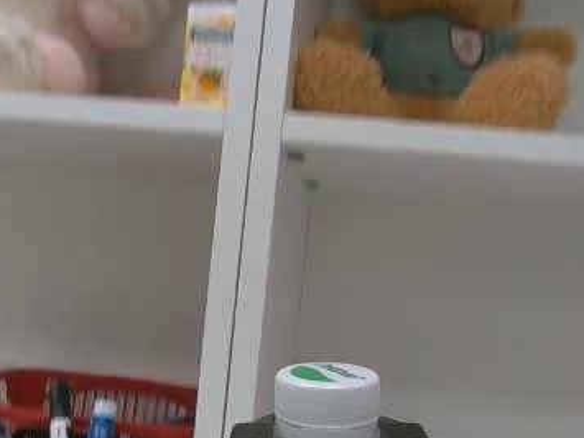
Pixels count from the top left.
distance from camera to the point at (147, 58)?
It's 67.4 centimetres away.

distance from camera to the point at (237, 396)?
It's 41.1 centimetres away.

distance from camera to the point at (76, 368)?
It's 66.8 centimetres away.

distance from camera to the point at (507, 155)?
It's 40.5 centimetres away.

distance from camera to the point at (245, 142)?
It's 42.7 centimetres away.

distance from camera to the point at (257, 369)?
It's 41.5 centimetres away.

